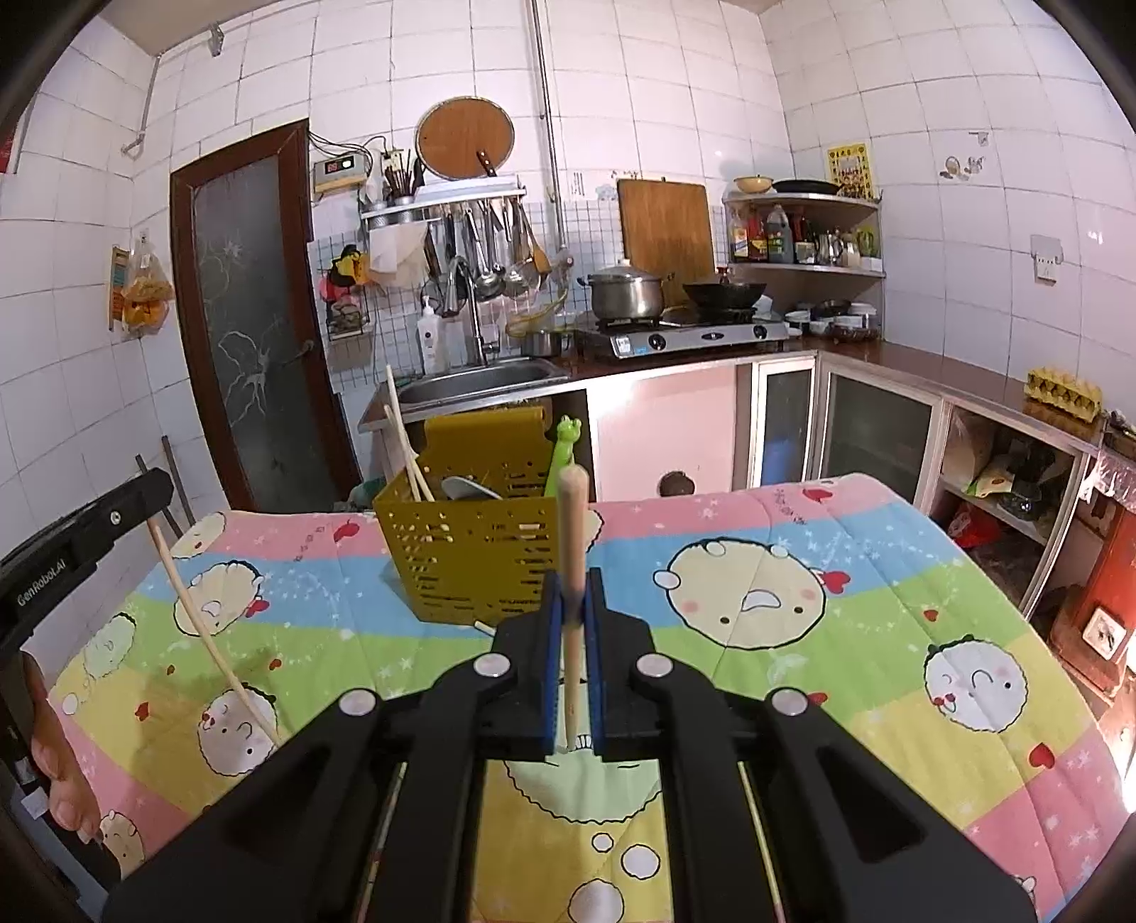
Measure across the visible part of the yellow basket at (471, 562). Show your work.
True span ≈ 18.1 cm
Opposite edges: (460, 414), (470, 624)
Span in the image = sqrt((470 - 460)^2 + (624 - 414)^2) = 210 px
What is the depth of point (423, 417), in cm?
103.8
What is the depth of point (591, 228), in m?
1.531
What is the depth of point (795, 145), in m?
1.592
